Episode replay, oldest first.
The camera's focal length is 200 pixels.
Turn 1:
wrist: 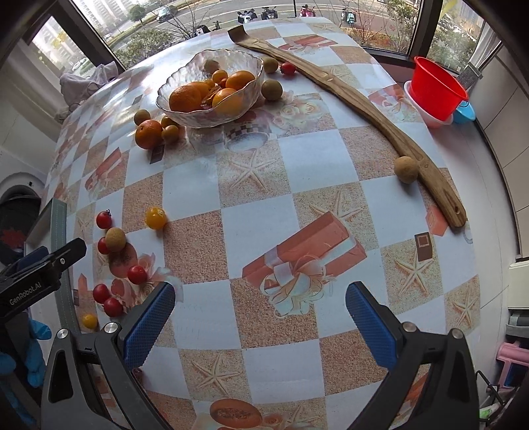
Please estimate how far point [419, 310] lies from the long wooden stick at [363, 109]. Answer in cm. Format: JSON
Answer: {"answer_cm": 21.1}
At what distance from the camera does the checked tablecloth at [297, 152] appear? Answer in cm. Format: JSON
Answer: {"answer_cm": 18.6}
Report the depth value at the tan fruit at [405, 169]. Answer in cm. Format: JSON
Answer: {"answer_cm": 14.4}
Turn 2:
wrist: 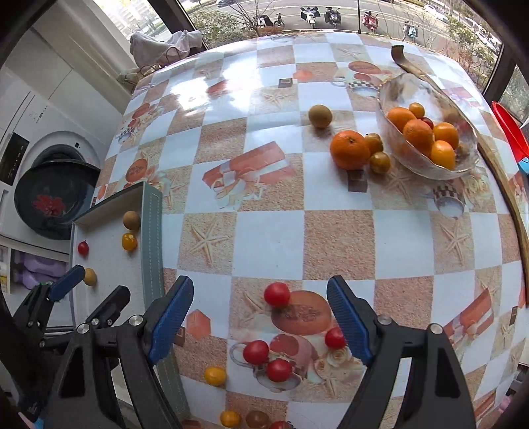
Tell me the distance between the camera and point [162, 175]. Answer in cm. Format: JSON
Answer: {"answer_cm": 24.8}
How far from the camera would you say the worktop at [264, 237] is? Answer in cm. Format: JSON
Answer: {"answer_cm": 18.9}
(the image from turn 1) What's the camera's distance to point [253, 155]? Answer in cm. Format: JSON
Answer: {"answer_cm": 19.3}
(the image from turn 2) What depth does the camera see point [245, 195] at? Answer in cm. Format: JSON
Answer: {"answer_cm": 20.5}
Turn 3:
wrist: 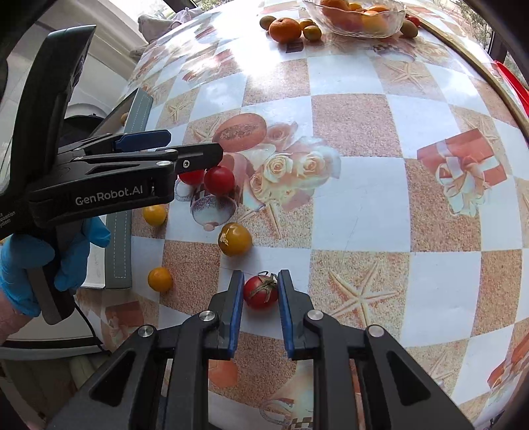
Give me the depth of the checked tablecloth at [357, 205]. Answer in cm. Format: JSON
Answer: {"answer_cm": 11.8}
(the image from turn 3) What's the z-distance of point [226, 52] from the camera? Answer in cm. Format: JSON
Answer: {"answer_cm": 20.4}
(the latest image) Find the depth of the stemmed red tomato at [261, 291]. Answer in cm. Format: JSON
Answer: {"answer_cm": 10.6}
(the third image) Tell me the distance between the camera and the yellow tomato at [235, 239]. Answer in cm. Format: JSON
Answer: {"answer_cm": 12.9}
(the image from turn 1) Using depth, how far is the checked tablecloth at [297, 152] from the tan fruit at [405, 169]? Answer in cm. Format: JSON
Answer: {"answer_cm": 10.7}
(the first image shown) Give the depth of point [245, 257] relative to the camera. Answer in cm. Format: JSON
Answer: {"answer_cm": 17.1}
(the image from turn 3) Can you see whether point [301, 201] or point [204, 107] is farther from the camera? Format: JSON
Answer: {"answer": "point [204, 107]"}
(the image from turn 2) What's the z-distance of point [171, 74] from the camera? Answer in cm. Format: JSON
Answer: {"answer_cm": 32.6}
